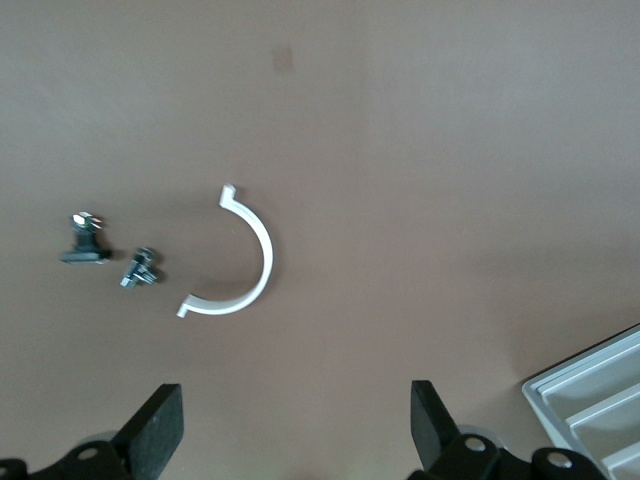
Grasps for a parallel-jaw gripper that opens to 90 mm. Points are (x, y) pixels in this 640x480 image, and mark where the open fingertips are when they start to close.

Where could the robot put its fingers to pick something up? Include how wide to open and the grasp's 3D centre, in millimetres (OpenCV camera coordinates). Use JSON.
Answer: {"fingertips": [[254, 273], [274, 281]], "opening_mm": 30, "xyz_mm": [-80, 45, 529]}

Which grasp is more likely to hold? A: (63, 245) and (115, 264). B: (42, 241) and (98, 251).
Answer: A

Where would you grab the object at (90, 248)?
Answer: [[61, 246], [117, 257]]

